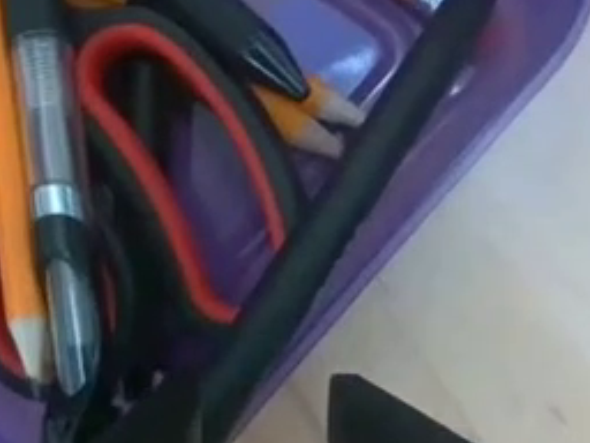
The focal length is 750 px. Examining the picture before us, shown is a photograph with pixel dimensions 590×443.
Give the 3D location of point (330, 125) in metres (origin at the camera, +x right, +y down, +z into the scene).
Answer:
(0.007, -0.020, 0.162)

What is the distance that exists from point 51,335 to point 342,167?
0.203ft

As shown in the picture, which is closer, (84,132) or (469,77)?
(84,132)

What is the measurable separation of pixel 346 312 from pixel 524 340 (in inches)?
1.47

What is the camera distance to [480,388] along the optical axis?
6.45 inches

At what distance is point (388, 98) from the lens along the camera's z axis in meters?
0.15

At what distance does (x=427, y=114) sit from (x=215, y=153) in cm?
4.5

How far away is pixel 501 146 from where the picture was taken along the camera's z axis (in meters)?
0.17

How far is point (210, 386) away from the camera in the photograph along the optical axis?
12.4 cm

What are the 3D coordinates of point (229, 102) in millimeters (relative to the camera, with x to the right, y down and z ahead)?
(-13, -22, 144)

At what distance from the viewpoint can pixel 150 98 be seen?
153 millimetres

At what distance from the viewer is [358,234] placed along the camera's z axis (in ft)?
0.51

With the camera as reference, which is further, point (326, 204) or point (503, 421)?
point (503, 421)

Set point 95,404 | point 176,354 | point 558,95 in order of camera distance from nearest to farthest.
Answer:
point 95,404 → point 176,354 → point 558,95

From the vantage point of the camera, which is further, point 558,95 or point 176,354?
point 558,95

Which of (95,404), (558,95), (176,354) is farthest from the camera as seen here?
(558,95)

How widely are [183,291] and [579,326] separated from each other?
3.28 inches

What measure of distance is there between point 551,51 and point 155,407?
113mm

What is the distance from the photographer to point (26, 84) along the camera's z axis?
133 mm

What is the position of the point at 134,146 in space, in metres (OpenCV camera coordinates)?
(-0.031, -0.014, 0.143)

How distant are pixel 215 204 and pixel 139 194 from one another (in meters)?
0.02

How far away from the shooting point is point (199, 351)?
0.478ft

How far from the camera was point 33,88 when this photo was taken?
0.13 m
